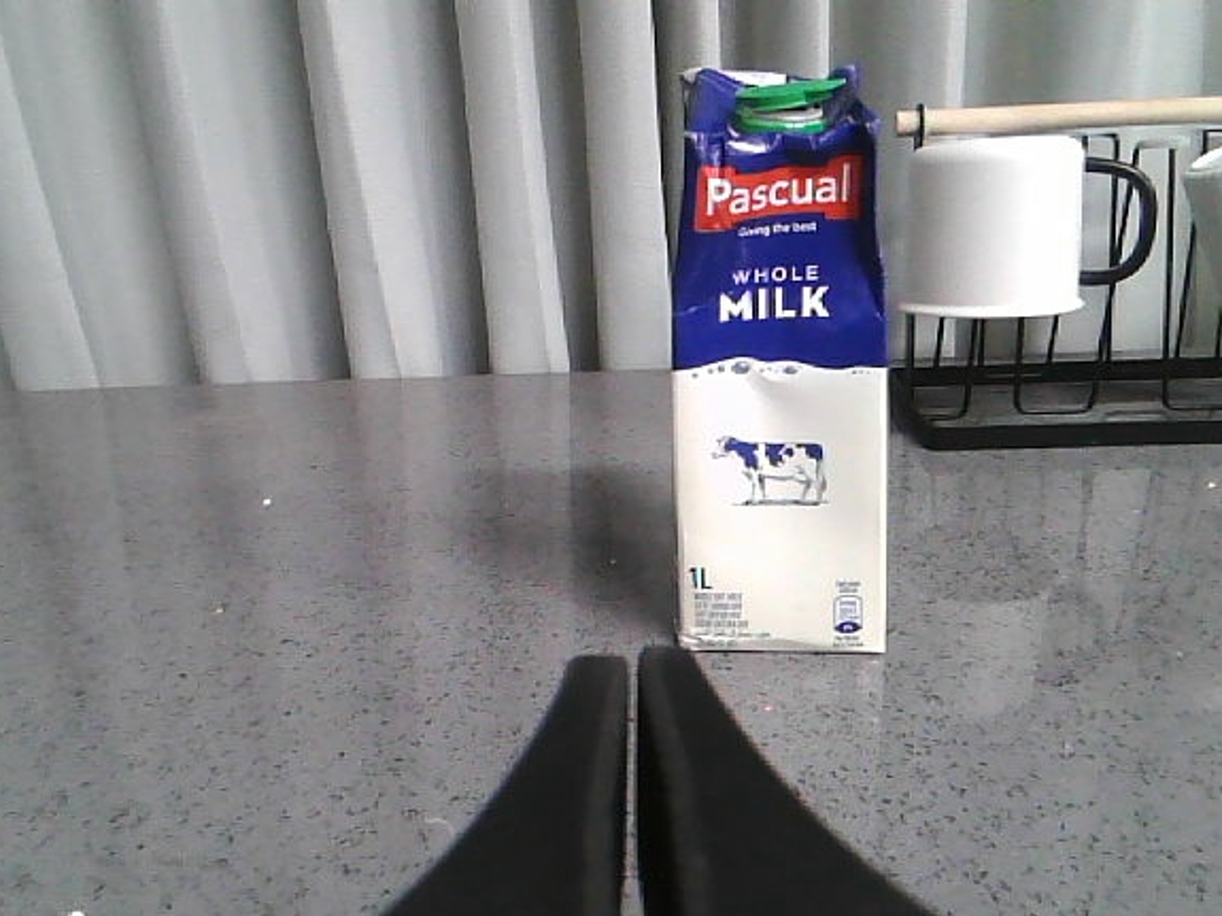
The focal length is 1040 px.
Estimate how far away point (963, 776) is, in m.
0.311
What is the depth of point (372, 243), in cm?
74.9
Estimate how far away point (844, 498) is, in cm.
36.0
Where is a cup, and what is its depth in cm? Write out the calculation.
Position in the image: (997, 217)
Endpoints: (910, 227), (1152, 227)
Apparent span = 1152 - 910 = 242 px
Actual span ≈ 12.2 cm
Distance from the camera = focal length · actual span / apparent span = 1040 · 12.2 / 242 = 52.4 cm
